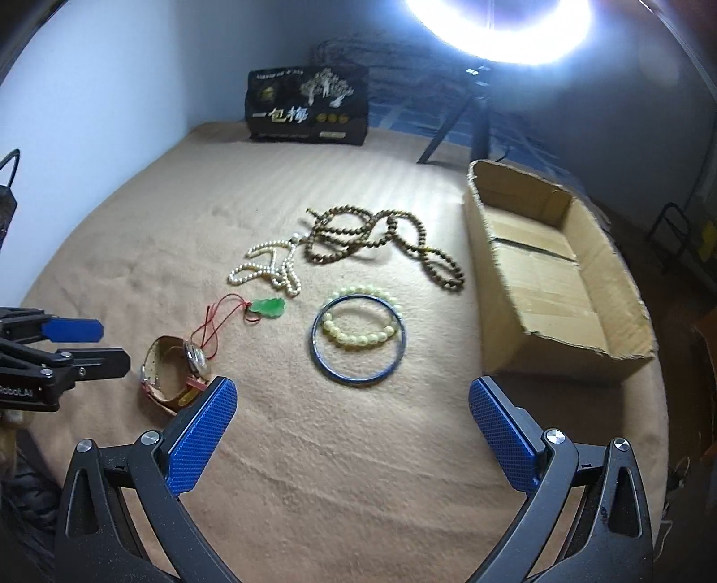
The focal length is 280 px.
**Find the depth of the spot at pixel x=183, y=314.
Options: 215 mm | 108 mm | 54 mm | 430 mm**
215 mm

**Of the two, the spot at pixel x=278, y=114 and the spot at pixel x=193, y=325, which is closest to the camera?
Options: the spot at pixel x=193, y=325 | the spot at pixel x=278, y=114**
the spot at pixel x=193, y=325

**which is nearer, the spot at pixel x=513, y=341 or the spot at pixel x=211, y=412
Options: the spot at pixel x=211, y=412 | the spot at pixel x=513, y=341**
the spot at pixel x=211, y=412

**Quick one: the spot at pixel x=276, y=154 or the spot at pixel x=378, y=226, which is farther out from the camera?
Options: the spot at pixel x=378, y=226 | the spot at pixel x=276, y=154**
the spot at pixel x=276, y=154

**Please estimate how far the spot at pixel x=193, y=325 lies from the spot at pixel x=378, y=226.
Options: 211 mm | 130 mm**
211 mm

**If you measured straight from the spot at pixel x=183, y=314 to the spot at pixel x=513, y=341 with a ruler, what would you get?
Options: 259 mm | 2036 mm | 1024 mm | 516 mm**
259 mm

